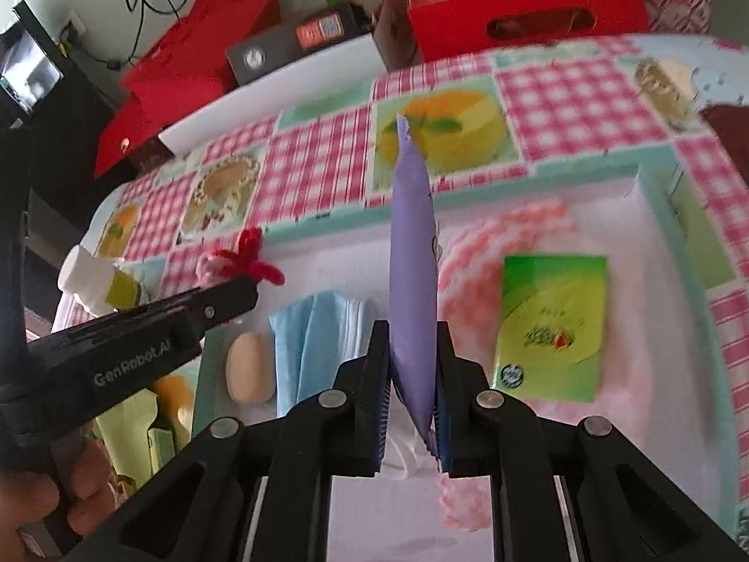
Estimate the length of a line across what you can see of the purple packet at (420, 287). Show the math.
Physical size ≈ 1.4 cm
Opposite edges: (389, 289), (437, 287)
Size in pixels = sqrt((437 - 389)^2 + (289 - 287)^2) = 48 px
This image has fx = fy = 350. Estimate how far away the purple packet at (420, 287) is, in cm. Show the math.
Depth = focal length * physical size / size in pixels = 350 * 1.4 / 48 = 10.2 cm
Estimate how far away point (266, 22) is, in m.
0.502
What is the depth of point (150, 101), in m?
0.439
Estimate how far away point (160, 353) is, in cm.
9.3
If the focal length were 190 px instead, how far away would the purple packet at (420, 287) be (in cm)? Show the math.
Depth = focal length * physical size / size in pixels = 190 * 1.4 / 48 = 5.5 cm
